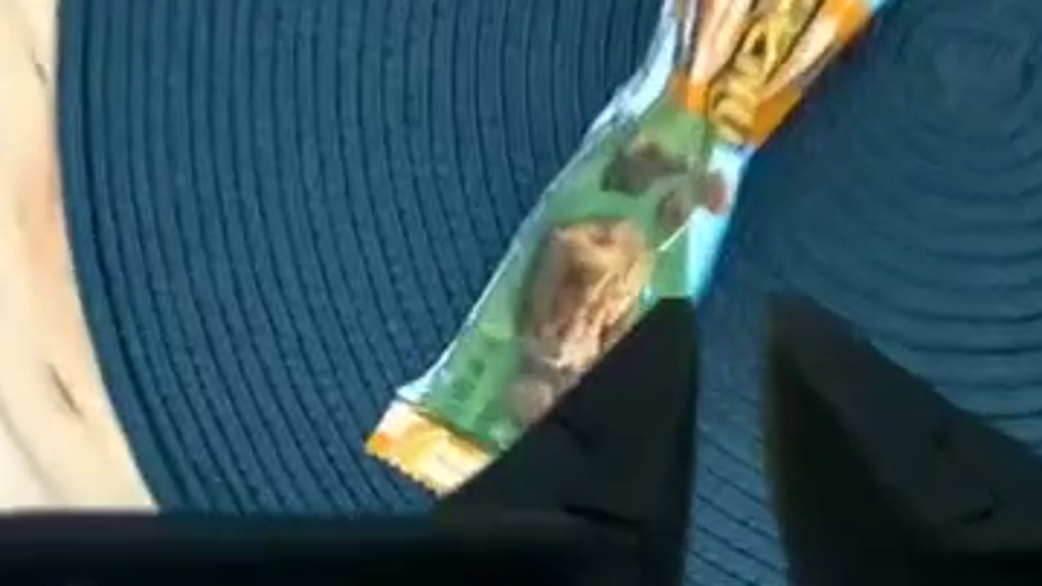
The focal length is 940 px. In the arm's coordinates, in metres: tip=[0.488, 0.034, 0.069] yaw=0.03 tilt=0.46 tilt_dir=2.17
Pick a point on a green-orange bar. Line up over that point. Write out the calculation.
Green-orange bar: at (654, 184)
Spot straight below the gripper: (797, 290)
Offset right in the picture ≈ -0.024 m
Offset up in the picture ≈ 0.021 m
Picture right, in the arm's axes = (cos(yaw), sin(yaw)) = (cos(0.03), sin(0.03)) = (1.000, 0.030)
Picture up, in the arm's axes = (-sin(yaw), cos(yaw)) = (-0.030, 1.000)
Move = offset right * picture right + offset up * picture up = -0.024 * (1.000, 0.030) + 0.021 * (-0.030, 1.000) = (-0.025, 0.020) m
Goal = tip + move = (0.488, 0.034) + (-0.025, 0.020) = (0.463, 0.054) m
Distance to move = sqrt((-0.025)^2 + 0.020^2) = 0.032 m
Lined up already (within 0.02 m)? 0.032 >= 0.02, so no
